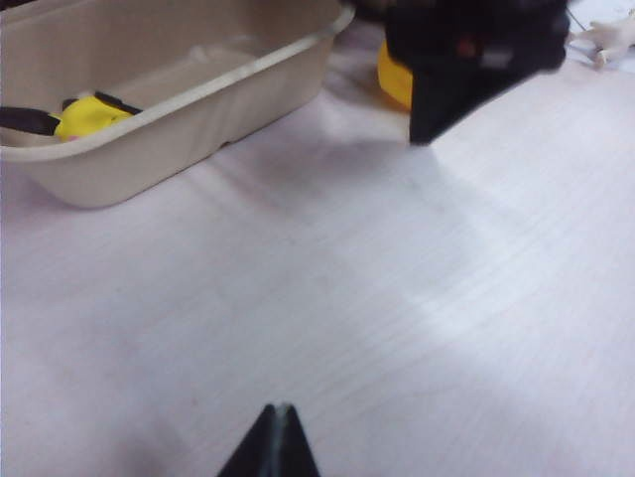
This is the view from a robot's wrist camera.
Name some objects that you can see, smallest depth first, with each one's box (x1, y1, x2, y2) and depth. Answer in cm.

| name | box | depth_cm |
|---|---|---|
| yellow and black toy | [0, 91, 142, 142] | 19.3 |
| yellow round object | [54, 96, 131, 141] | 19.3 |
| beige plastic tray | [1, 0, 352, 207] | 25.8 |
| beige plastic figurine | [568, 9, 635, 69] | 27.0 |

